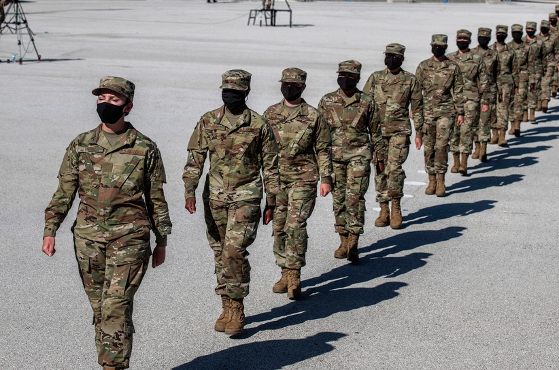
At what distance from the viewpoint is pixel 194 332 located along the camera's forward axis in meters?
7.59

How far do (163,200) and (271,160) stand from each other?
63.2 inches

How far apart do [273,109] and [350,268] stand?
1.97 metres

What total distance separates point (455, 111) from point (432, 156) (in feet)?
2.61

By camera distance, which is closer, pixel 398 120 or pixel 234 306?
pixel 234 306

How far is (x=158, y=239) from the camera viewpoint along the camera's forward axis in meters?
6.24

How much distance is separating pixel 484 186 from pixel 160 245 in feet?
29.1

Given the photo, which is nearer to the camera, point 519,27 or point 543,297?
point 543,297

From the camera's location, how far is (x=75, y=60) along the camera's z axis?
1065 inches

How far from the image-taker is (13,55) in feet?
89.8

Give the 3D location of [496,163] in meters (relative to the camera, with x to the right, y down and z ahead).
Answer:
(3.69, -0.36, 16.09)

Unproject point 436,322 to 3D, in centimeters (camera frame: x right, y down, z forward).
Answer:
(133, 116, 800)

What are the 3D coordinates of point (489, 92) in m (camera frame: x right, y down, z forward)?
(3.53, -1.56, 15.93)

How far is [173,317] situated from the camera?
312 inches

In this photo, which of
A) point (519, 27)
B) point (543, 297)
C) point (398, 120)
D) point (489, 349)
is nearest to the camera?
point (489, 349)

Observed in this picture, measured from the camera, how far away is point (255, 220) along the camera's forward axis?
7.51 m

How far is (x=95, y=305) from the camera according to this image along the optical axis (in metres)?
6.10

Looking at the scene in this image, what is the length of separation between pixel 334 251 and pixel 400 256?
2.36 feet

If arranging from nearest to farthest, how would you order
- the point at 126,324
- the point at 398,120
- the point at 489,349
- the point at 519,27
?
the point at 126,324 → the point at 489,349 → the point at 398,120 → the point at 519,27

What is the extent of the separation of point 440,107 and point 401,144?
2041mm

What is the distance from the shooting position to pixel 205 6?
4778 cm

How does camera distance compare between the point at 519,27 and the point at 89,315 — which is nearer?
the point at 89,315

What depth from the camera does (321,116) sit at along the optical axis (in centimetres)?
874
